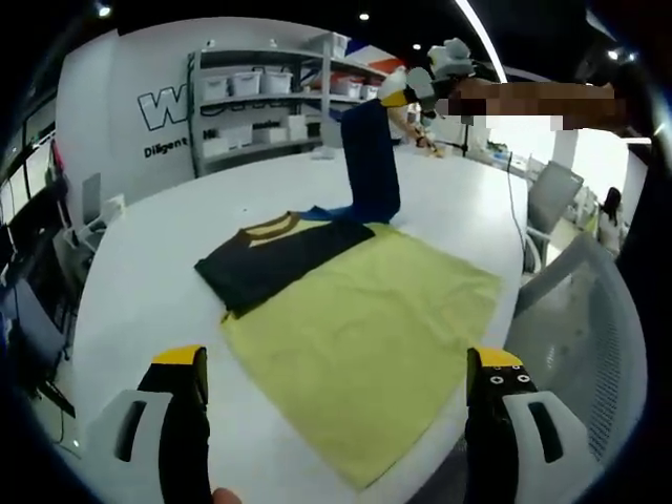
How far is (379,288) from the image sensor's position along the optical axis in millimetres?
306

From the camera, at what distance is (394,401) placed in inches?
6.83

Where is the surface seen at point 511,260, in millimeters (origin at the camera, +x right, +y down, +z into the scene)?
(360, 20, 367)

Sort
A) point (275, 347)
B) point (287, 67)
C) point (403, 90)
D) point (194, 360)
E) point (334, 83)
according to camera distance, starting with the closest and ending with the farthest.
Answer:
point (194, 360), point (275, 347), point (403, 90), point (287, 67), point (334, 83)

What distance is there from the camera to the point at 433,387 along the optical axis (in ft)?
0.596

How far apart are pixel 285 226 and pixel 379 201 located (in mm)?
200

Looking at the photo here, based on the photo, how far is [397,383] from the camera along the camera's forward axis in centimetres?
19.0

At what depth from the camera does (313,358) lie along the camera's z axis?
0.215m

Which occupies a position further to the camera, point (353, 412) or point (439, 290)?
point (439, 290)

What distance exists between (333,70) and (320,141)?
1371 mm

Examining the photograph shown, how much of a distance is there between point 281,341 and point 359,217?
0.315 metres

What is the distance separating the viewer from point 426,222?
488mm

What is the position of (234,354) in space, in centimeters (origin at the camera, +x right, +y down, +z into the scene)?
(-11.7, 11.3, 20.8)

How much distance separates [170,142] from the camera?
1703 millimetres

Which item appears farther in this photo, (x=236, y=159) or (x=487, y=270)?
(x=236, y=159)

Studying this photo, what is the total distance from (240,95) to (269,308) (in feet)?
7.276

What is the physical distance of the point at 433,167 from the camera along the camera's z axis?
1055 mm
